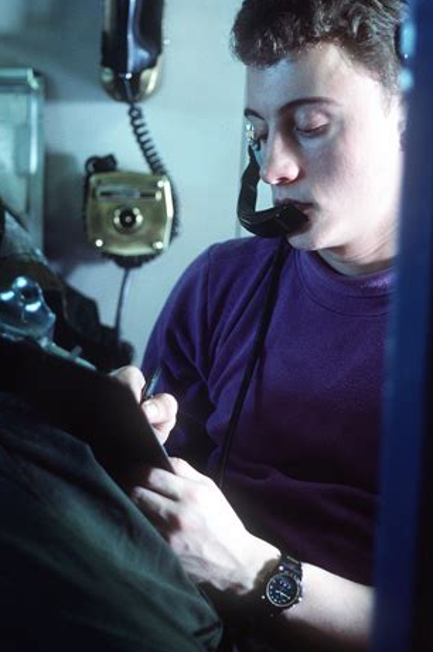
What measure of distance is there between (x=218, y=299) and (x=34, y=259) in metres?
0.35

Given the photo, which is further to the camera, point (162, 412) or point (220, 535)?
point (162, 412)

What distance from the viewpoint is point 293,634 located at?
2.87 ft

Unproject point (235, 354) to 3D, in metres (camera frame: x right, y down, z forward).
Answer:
(0.03, 0.04, 1.15)

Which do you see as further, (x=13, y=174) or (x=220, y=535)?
(x=13, y=174)

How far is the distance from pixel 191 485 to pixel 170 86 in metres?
0.98

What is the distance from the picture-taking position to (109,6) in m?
1.48

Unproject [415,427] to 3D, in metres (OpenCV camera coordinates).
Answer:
(0.09, 0.04, 0.35)

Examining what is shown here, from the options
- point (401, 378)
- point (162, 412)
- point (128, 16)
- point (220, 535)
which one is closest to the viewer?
point (401, 378)

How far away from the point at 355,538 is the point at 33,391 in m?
0.43

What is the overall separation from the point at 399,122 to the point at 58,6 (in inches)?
34.2

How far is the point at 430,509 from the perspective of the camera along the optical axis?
0.36 m

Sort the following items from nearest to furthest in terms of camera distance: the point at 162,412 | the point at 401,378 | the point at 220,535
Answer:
the point at 401,378
the point at 220,535
the point at 162,412

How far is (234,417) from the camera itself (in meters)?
1.04

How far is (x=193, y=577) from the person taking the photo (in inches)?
34.8

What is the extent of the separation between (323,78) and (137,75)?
661 mm

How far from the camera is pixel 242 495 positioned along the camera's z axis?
1061 mm

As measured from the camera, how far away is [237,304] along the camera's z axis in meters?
1.18

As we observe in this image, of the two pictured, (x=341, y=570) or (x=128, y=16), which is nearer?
(x=341, y=570)

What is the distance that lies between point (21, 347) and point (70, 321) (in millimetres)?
774

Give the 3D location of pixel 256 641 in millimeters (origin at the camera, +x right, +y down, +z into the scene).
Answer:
(41, 321, 846)

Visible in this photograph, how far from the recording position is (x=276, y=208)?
1.03m

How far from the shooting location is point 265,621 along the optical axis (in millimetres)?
868
